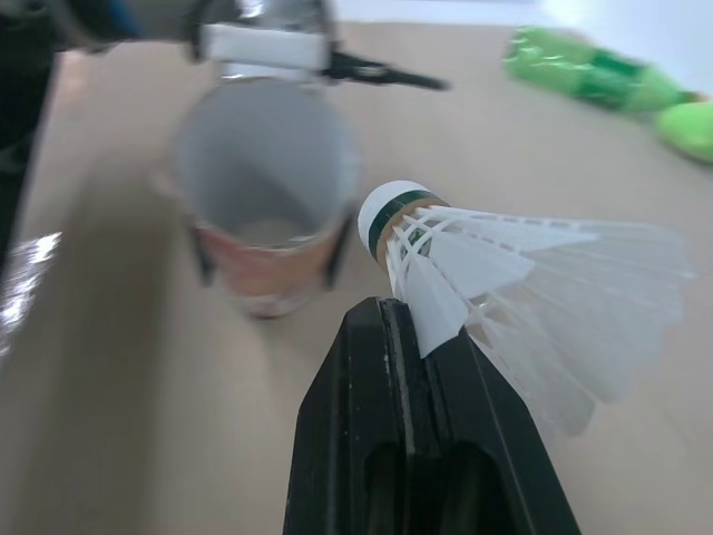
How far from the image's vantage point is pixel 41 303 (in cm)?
24.0

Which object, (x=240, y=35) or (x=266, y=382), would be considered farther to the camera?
(x=266, y=382)

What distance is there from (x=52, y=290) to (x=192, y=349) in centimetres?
9.0

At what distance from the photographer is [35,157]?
317 mm

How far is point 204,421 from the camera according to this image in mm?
213

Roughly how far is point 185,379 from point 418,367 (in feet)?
0.630

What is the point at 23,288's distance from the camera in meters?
0.244

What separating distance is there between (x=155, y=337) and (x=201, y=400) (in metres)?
0.047

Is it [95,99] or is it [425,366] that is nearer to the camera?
[425,366]

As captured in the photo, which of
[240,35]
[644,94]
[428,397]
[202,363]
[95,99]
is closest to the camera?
[428,397]

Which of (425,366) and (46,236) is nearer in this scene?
(425,366)

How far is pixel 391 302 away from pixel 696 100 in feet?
2.106

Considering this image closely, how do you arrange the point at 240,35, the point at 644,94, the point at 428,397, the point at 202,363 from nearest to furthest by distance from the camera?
the point at 428,397 < the point at 240,35 < the point at 202,363 < the point at 644,94

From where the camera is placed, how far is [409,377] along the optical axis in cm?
6.5

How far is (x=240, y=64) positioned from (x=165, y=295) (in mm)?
144

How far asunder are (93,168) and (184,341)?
0.173 m

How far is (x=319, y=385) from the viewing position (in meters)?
0.067

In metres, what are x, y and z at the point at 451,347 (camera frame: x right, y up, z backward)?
(0.015, -0.012, -0.069)

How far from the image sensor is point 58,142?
0.333 m

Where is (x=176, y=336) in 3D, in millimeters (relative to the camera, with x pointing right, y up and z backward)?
(-101, -37, -241)

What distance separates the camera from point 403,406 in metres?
0.061

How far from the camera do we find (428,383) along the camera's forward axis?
0.064 m

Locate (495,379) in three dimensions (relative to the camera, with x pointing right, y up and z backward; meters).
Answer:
(0.021, -0.017, -0.066)
